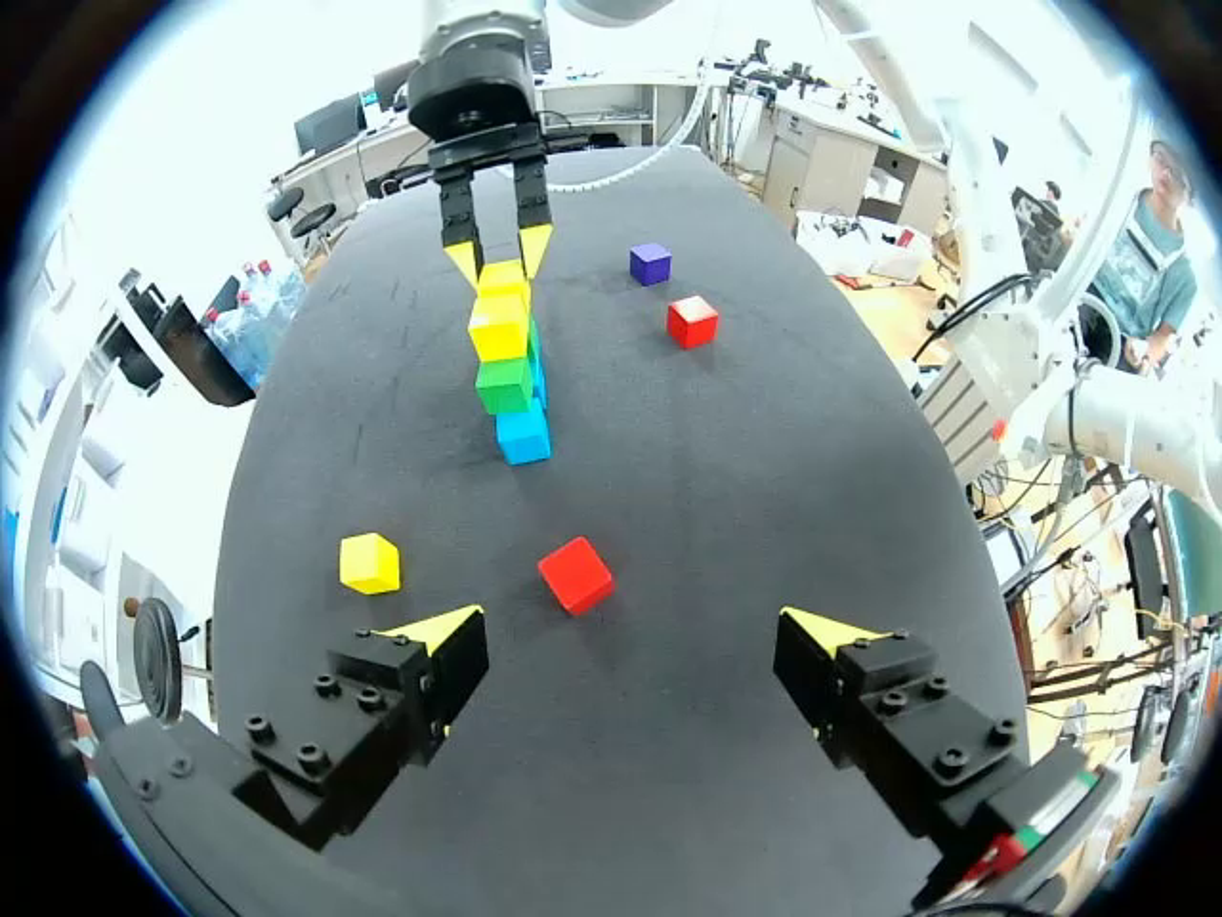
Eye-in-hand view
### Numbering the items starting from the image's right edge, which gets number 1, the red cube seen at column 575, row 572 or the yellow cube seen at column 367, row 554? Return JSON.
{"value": "the red cube"}

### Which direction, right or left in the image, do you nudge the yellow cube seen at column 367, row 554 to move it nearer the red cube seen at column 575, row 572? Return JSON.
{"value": "right"}

